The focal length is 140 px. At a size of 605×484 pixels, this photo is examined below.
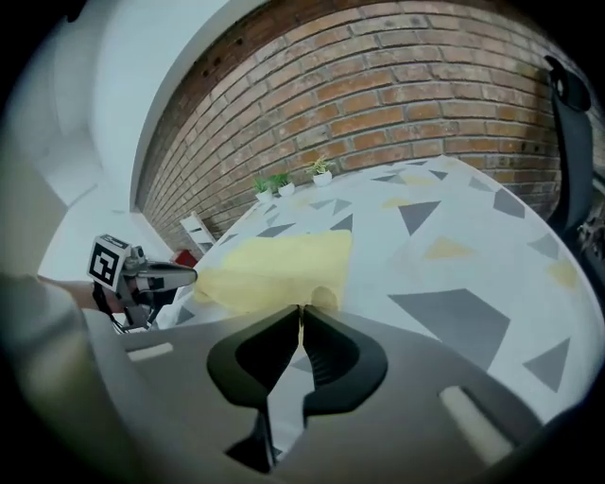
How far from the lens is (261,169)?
549 mm

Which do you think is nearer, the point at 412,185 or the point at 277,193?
the point at 412,185

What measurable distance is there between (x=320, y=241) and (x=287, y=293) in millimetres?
104

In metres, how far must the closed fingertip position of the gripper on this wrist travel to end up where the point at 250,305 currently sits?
0.105

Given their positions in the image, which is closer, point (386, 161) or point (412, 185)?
point (412, 185)

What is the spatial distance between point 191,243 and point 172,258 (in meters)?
0.532

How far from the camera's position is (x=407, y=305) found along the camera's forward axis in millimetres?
108

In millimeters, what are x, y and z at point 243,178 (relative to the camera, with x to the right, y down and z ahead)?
(-280, -271, 599)

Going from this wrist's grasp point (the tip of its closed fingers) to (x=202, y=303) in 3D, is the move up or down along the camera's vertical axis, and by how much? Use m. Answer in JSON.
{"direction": "down", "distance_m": 0.076}

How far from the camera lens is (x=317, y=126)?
0.389 m

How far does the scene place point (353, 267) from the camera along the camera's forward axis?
172 mm

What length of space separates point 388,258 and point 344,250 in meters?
0.062

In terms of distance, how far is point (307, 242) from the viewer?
250 millimetres

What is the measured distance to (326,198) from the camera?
14.51 inches

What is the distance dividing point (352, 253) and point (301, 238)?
108 mm

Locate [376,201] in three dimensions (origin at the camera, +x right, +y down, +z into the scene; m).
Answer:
(0.146, -0.070, 0.263)

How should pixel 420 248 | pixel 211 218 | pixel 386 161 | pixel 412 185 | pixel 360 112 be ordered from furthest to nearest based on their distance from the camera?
pixel 211 218 → pixel 386 161 → pixel 360 112 → pixel 412 185 → pixel 420 248

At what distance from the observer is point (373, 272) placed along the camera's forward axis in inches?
6.04

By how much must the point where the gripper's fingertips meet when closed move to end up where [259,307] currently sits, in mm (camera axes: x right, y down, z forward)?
(-51, 40, 63)

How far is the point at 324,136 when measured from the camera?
15.99 inches

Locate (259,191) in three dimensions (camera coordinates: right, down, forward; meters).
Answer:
(-0.182, -0.185, 0.550)

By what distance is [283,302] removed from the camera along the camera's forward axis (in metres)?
0.171

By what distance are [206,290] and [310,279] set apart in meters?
0.219

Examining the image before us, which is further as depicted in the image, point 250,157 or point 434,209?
point 250,157

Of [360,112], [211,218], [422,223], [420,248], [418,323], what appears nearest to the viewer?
[418,323]

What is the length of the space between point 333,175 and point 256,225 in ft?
1.050

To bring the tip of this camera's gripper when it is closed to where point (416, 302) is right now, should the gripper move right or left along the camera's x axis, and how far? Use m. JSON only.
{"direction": "right", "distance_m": 0.113}
